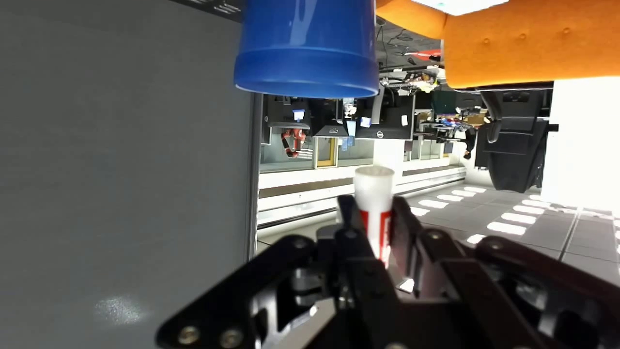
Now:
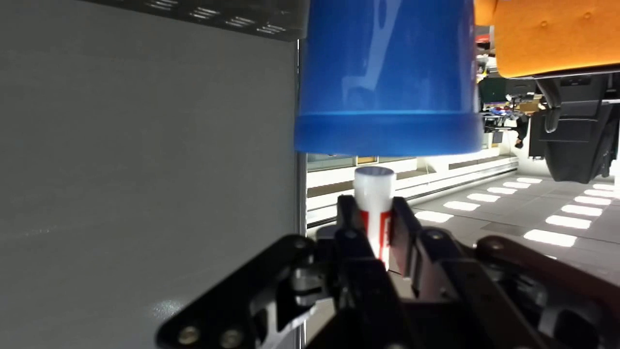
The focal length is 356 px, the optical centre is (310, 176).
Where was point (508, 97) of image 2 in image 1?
[458, 109]
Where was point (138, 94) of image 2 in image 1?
[94, 63]
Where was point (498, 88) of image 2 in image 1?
[449, 101]
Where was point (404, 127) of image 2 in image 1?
[315, 58]
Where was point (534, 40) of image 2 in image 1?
[478, 56]
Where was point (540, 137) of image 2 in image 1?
[484, 149]
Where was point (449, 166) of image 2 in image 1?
[403, 173]
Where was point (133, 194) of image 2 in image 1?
[84, 159]
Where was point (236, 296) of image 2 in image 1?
on the gripper
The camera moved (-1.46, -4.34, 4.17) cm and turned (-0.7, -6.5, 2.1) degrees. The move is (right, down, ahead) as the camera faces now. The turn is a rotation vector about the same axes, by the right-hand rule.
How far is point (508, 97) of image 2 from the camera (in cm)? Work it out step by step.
Same point in image 1: (458, 109)
Lens distortion: small
Without the rotation = (458, 109) rotated by (0.7, 6.5, -2.1) degrees = (506, 94)
Disparity in y = 94 - 97 = -3 px, too small to triangulate
Estimated depth ≈ 604.9 cm
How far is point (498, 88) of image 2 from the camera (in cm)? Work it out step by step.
Same point in image 1: (449, 101)
Lens distortion: small
Without the rotation = (449, 101) rotated by (0.7, 6.5, -2.1) degrees = (495, 86)
Disparity in x = 495 - 498 = -3 px, too small to triangulate
Estimated depth ≈ 611.1 cm
